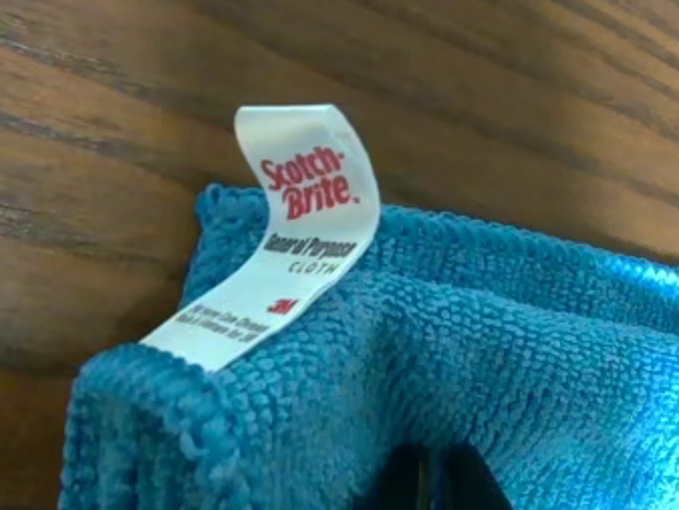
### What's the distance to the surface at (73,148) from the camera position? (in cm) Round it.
8

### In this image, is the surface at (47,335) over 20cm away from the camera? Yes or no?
no

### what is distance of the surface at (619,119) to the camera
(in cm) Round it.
11

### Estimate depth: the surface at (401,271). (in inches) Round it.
4

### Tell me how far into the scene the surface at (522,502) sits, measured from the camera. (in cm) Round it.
10

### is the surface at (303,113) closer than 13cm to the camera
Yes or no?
yes

